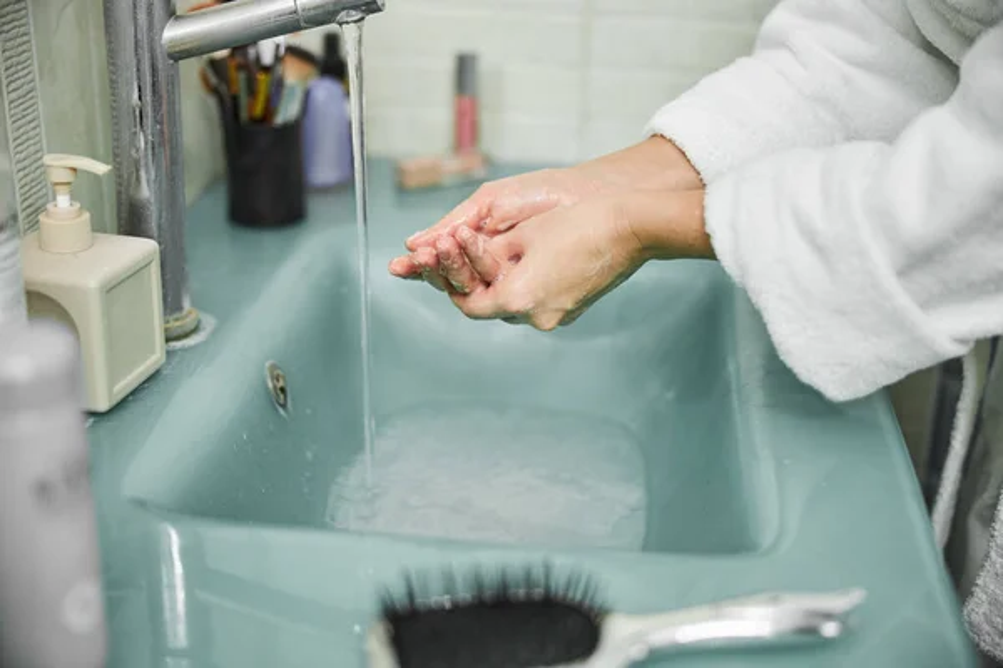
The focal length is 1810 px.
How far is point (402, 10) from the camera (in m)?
1.603
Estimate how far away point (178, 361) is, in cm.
124.5
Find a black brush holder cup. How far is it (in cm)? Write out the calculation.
Pixel: (266, 176)
Endpoints: (264, 126), (268, 226)
Apparent size = sqrt((268 - 264)**2 + (226 - 126)**2) = 100 px
True size ~ 8.2 cm
Distance from the camera = focal length * true size / apparent size = 1810 * 8.2 / 100 = 148.4 cm
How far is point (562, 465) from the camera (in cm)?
138.2
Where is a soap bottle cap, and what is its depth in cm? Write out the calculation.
Pixel: (64, 209)
Endpoints: (62, 251), (71, 156)
Apparent size = sqrt((71 - 62)**2 + (251 - 156)**2) = 95 px
True size ~ 6.0 cm
Distance from the camera = focal length * true size / apparent size = 1810 * 6.0 / 95 = 114.3 cm
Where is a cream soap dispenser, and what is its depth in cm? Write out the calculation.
Pixel: (96, 289)
Endpoints: (45, 156), (132, 389)
Apparent size = sqrt((132 - 45)**2 + (389 - 156)**2) = 249 px
True size ~ 15.8 cm
Distance from the camera = focal length * true size / apparent size = 1810 * 15.8 / 249 = 114.9 cm
